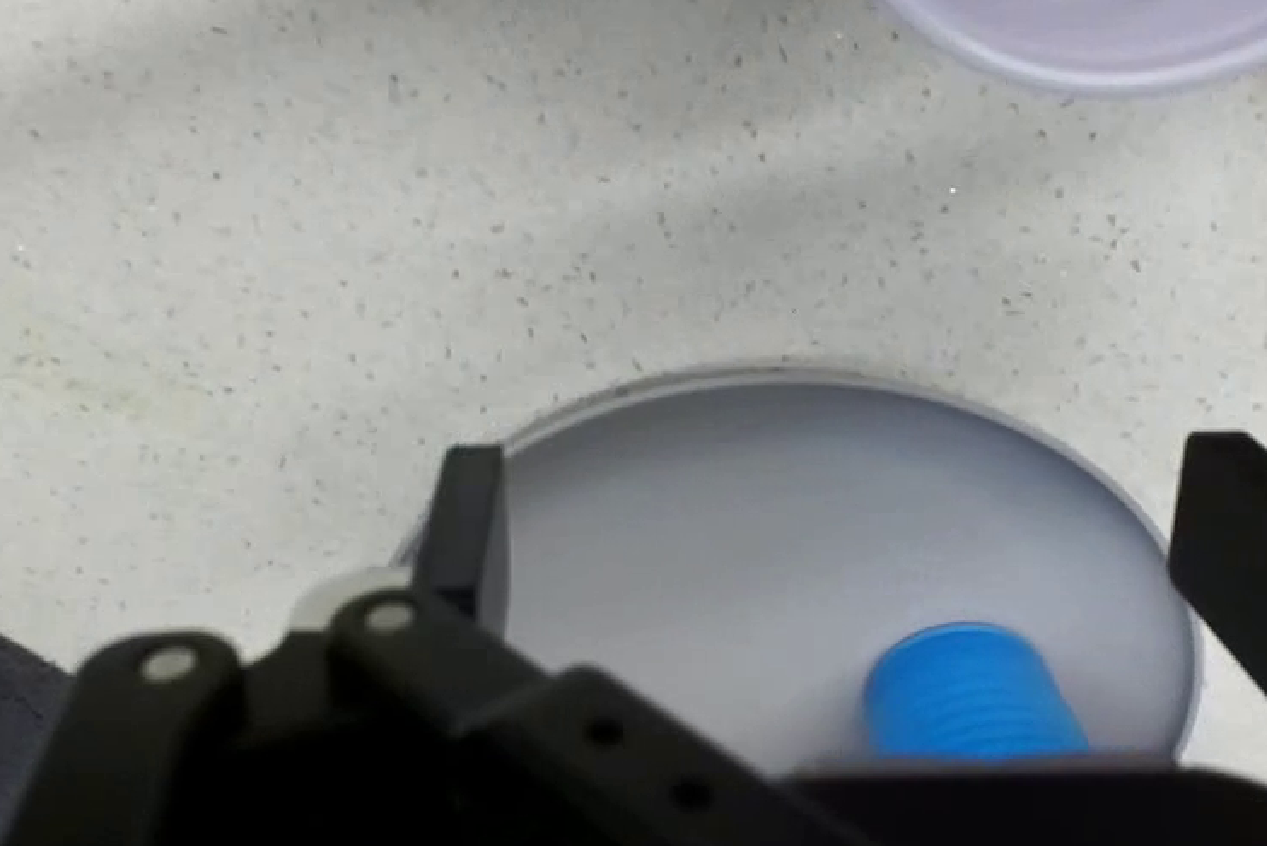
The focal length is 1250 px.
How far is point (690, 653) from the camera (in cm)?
40.3
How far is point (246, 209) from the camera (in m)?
0.325
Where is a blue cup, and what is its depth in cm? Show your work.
Location: (972, 696)
Edges: (863, 692), (1061, 692)
Span in pixels = 1061 − 863 = 198 px
Actual span ≈ 5.9 cm
Distance from the camera = focal length × actual span ÷ span in pixels = 1250 × 5.9 ÷ 198 = 37.2 cm
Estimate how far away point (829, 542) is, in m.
0.376
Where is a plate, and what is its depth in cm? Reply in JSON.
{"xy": [699, 552], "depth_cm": 38.0}
